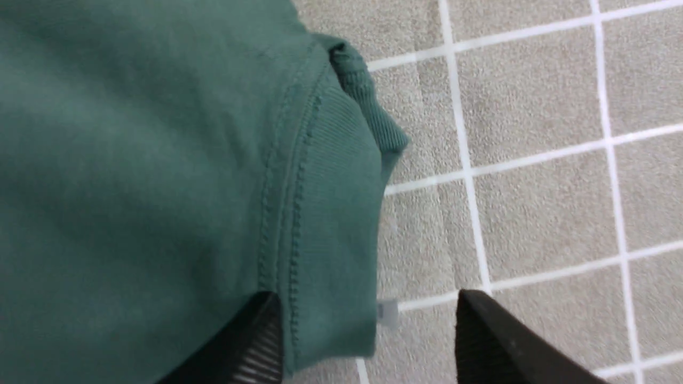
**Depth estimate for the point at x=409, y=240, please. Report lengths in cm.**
Depth: 15.9 cm.

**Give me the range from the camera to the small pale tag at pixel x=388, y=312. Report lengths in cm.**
It's 16.5 cm away.

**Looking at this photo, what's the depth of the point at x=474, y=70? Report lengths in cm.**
Estimated at 15.3 cm.

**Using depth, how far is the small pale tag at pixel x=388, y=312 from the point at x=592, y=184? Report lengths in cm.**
Approximately 8.1 cm.

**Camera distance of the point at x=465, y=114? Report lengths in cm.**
Approximately 15.5 cm.

